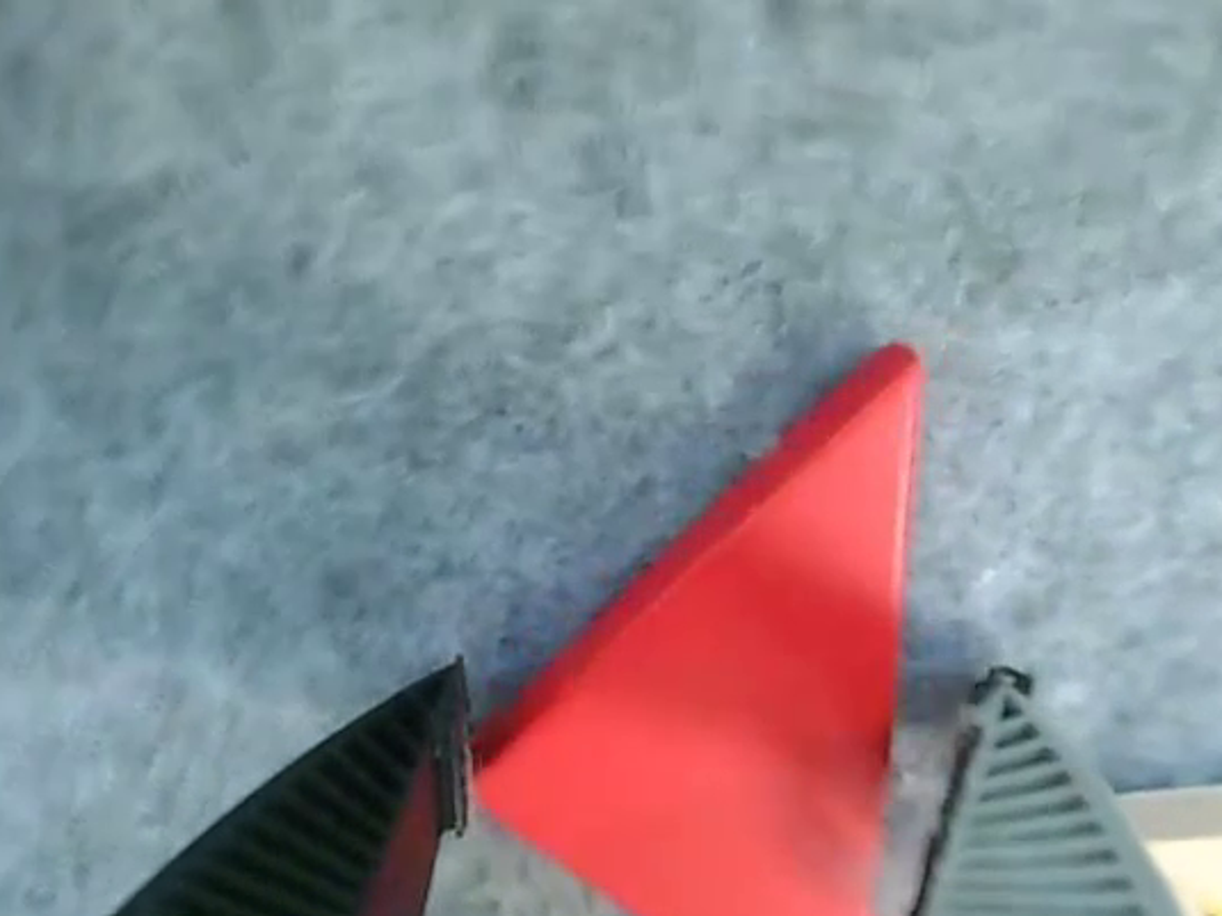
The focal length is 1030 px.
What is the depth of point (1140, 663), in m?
0.114
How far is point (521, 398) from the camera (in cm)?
10.6
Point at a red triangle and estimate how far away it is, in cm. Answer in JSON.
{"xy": [695, 754], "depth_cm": 11.4}
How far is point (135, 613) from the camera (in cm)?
11.9
